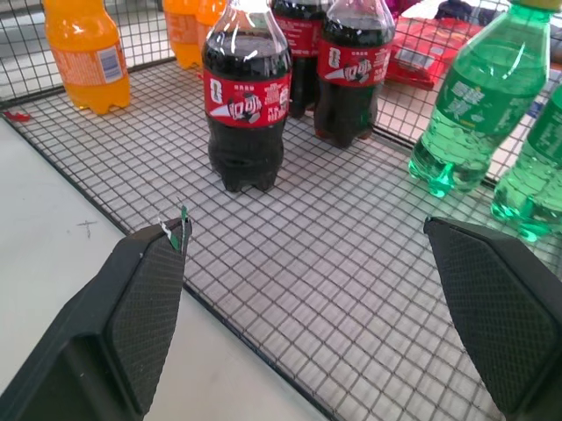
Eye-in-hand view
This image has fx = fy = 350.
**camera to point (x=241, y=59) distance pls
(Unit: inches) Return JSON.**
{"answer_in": 8.7}

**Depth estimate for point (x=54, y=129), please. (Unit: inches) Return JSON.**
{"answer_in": 13.6}

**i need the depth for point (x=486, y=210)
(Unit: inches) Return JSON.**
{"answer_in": 11.8}

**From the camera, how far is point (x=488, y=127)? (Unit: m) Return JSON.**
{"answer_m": 0.252}

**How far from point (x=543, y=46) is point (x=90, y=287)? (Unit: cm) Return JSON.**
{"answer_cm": 28.9}

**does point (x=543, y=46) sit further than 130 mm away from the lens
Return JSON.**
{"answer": true}

